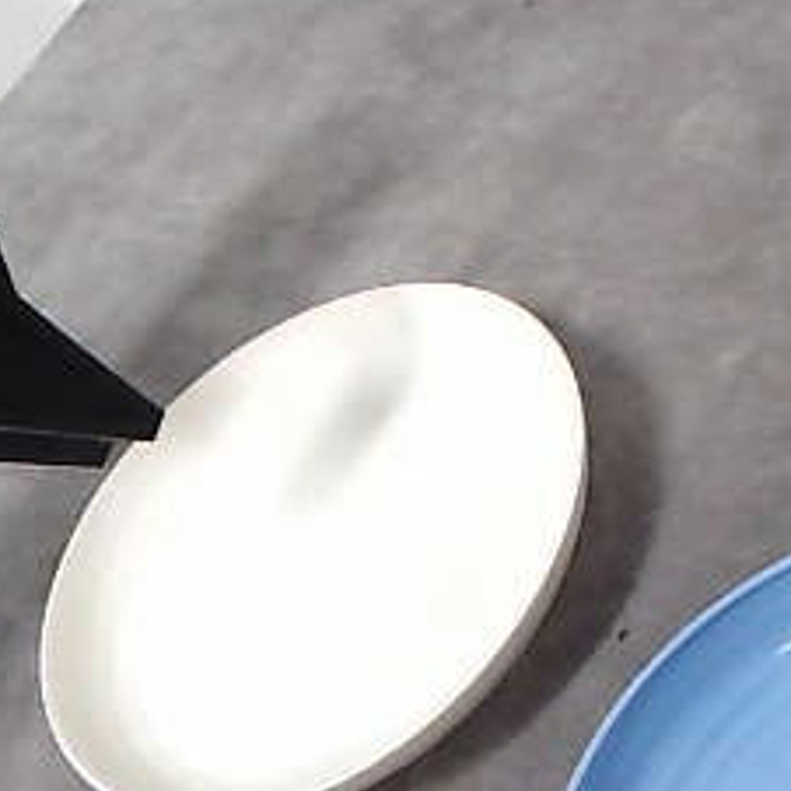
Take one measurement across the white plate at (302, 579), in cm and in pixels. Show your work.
Real size: about 19.6 cm
Edge pixels: (91, 784), (544, 331)
Apparent size = sqrt((544 - 91)^2 + (784 - 331)^2) = 641 px
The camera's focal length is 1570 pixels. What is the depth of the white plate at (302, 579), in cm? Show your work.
Depth = focal length * real size / apparent size = 1570 * 19.6 / 641 = 48.0 cm
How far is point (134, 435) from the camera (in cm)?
49.6
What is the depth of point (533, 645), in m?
0.450
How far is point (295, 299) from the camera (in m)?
0.613
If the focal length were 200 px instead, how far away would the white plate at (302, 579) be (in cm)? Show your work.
Depth = focal length * real size / apparent size = 200 * 19.6 / 641 = 6.1 cm
